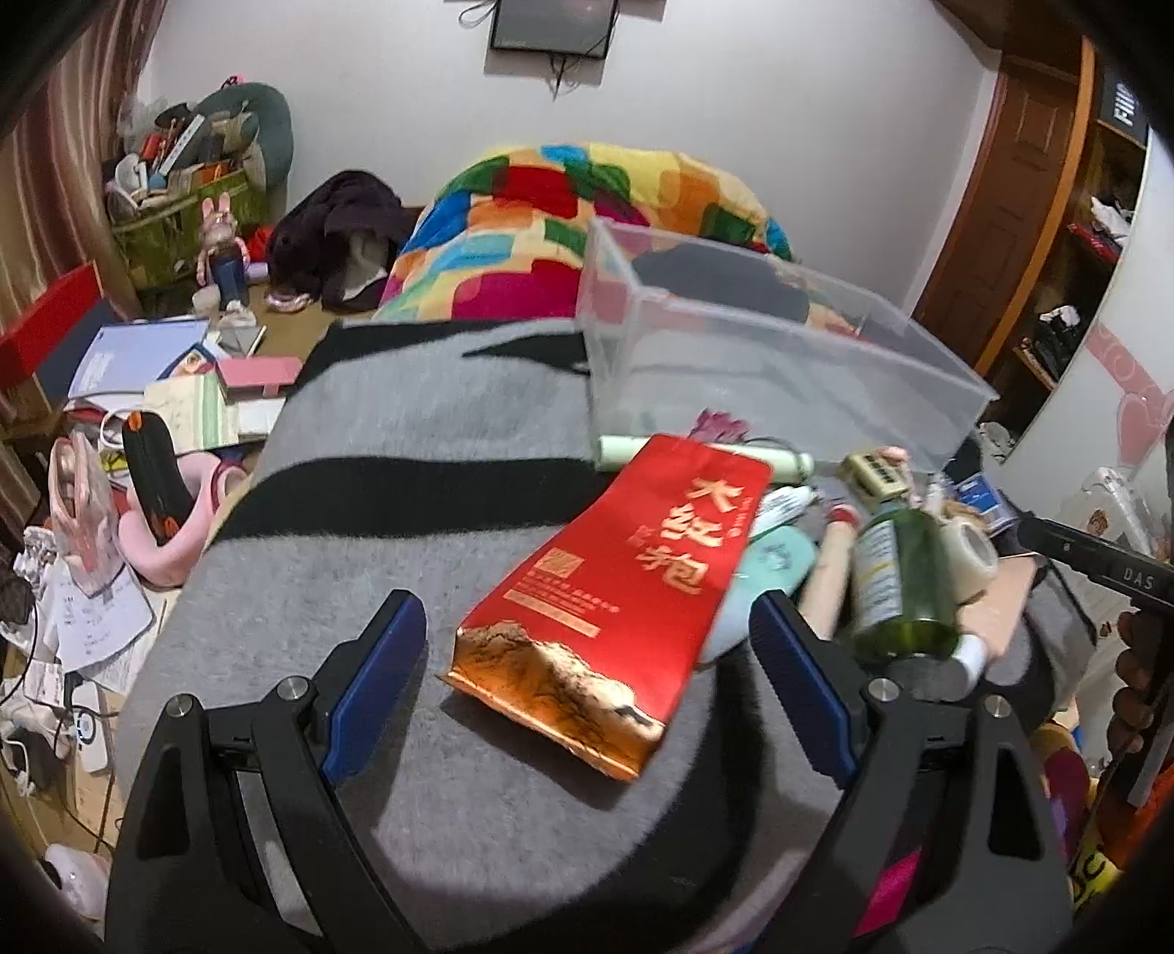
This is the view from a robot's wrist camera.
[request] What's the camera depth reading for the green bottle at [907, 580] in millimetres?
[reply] 118 millimetres
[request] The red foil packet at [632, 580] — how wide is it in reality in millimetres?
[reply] 53 millimetres
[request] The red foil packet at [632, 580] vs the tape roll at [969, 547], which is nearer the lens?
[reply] The red foil packet
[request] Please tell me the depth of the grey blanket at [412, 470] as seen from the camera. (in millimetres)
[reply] 167 millimetres
